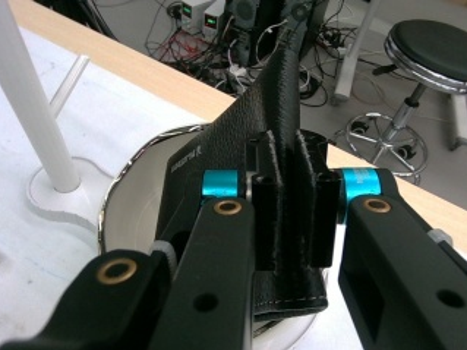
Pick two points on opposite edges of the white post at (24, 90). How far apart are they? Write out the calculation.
Physical size: about 2.0 cm
Edges: (8, 99), (39, 82)
Size in pixels = sqrt((39 - 8)^2 + (99 - 82)^2) = 35 px
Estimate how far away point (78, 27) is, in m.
0.458
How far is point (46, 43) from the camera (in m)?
0.392
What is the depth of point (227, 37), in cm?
148.6
